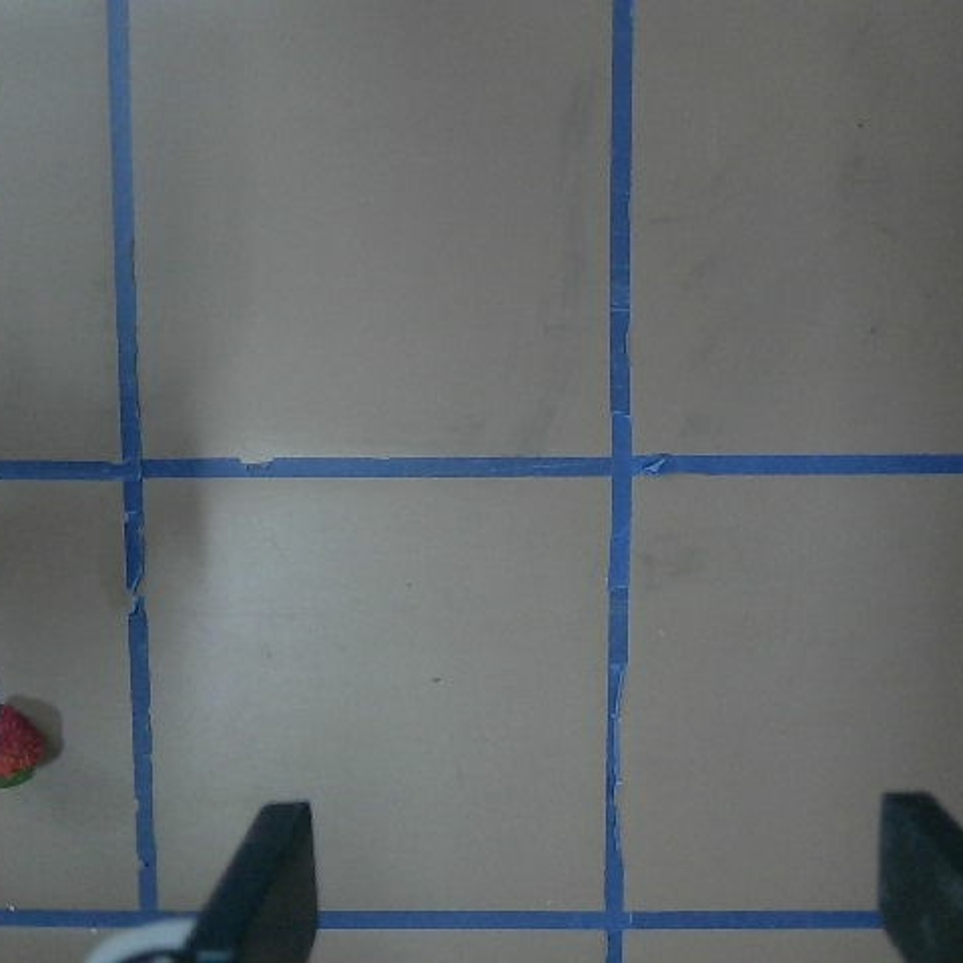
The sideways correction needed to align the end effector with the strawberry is 265 millimeters to the left.
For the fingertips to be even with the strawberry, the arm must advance 279 millimeters.
